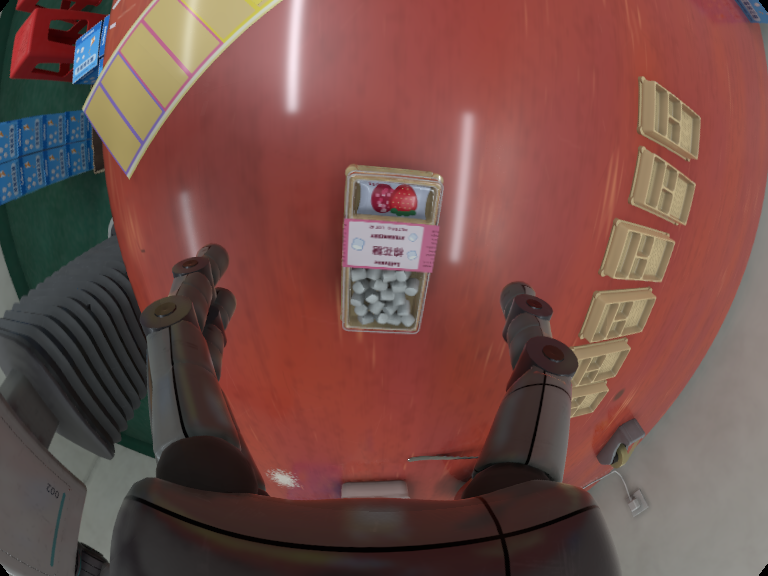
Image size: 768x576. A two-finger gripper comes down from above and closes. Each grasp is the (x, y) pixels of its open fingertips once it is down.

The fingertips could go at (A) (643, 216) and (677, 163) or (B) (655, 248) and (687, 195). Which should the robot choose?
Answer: A

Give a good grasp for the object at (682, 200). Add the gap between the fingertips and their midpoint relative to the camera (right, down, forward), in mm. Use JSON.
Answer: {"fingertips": [[654, 221], [668, 157]], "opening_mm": 76, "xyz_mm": [302, -106, 189]}

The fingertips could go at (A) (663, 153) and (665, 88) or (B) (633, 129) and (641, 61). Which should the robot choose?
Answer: A

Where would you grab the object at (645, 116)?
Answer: [[664, 155], [673, 92]]

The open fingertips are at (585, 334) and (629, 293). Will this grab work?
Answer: No

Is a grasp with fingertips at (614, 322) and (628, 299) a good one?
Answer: No

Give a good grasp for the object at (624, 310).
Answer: [[593, 343], [616, 281]]

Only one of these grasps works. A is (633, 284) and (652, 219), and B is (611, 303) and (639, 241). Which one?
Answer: A

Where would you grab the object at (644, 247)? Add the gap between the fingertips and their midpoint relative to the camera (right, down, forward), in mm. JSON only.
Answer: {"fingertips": [[627, 282], [647, 218]], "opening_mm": 78, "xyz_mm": [280, -40, 224]}

